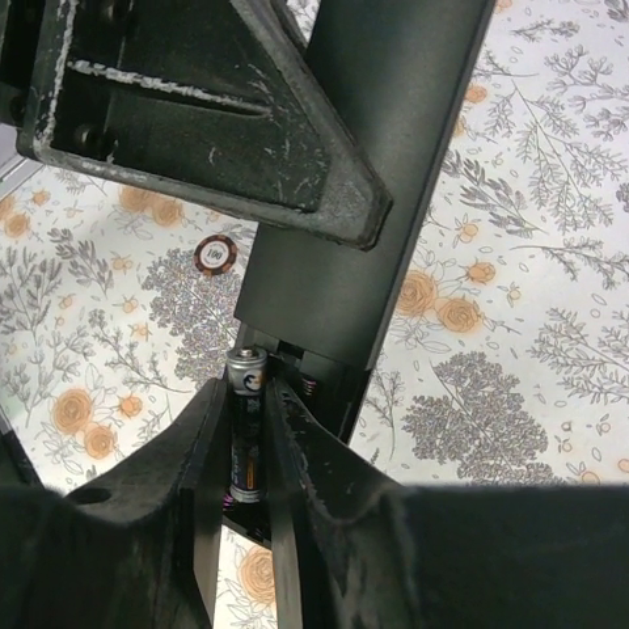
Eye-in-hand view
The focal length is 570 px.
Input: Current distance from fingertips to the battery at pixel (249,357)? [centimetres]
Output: 1.5 centimetres
